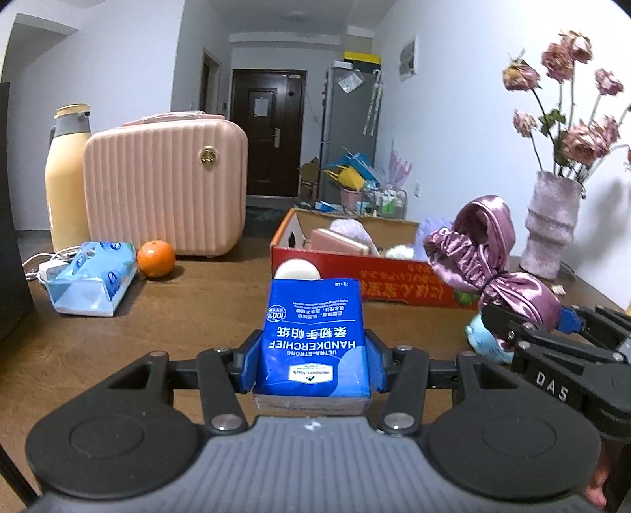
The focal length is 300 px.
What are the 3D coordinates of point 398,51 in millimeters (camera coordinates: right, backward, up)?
(745, -2033, 1869)

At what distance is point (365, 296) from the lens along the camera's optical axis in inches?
15.87

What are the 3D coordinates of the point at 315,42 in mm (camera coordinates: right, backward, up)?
(13, -3569, 3368)

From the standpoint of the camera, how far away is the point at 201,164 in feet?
1.386

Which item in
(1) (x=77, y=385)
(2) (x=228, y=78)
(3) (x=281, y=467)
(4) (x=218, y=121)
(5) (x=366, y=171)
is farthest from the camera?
(2) (x=228, y=78)

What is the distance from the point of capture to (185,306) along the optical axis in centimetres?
36.0

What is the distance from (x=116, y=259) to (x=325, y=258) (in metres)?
0.293

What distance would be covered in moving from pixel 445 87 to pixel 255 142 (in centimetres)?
362.7

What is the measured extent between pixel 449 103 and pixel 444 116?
0.088 metres

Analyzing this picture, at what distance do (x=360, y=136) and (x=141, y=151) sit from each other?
2806 millimetres

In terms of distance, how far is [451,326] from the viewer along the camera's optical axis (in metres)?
0.361

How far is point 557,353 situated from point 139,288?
474 mm

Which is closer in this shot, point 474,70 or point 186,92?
point 474,70

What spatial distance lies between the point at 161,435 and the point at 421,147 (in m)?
2.065

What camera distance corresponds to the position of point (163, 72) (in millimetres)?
2012

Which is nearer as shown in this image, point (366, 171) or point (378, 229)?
point (378, 229)

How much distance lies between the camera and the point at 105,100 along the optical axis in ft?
6.601

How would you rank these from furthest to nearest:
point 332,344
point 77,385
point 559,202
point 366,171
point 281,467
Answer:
point 366,171
point 559,202
point 77,385
point 332,344
point 281,467

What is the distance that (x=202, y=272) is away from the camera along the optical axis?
453 mm

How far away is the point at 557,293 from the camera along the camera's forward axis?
468 mm

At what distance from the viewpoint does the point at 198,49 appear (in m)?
2.438

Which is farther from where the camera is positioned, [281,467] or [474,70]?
[474,70]

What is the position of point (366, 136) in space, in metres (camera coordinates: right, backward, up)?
(0.540, -2.852, 1.327)
